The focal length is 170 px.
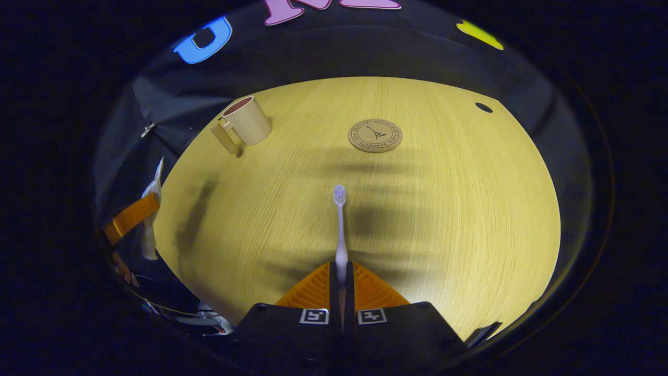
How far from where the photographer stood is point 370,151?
0.252 metres

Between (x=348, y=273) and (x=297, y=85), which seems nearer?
(x=348, y=273)

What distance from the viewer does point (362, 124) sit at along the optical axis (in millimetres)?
289

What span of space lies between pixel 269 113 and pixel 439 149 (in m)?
0.434

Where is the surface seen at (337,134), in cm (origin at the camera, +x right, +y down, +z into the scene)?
(0.5, -11.9, 29.1)

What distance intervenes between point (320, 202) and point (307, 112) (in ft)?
0.875

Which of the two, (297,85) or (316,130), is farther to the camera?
(297,85)

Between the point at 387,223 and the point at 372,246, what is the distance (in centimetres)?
3.7

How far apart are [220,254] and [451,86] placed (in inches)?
30.12

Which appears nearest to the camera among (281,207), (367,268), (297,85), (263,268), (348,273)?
(348,273)

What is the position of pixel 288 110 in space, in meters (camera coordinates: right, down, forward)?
(-0.121, -0.242, 0.380)

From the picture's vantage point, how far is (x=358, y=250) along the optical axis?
7.29 inches

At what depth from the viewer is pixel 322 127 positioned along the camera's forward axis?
312 mm

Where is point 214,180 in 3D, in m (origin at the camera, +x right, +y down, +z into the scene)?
(-0.273, -0.031, 0.309)

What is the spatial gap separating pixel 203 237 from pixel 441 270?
0.394m

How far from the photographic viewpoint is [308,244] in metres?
0.201

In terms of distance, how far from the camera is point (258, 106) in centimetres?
27.2

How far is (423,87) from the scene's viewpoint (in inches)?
13.28

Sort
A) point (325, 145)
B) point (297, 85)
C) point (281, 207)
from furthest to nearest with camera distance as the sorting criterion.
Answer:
point (297, 85)
point (325, 145)
point (281, 207)

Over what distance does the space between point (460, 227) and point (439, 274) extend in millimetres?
72

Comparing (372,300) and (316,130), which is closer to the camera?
(372,300)

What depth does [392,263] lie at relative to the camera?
0.168 meters

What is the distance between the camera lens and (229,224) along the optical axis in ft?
0.793
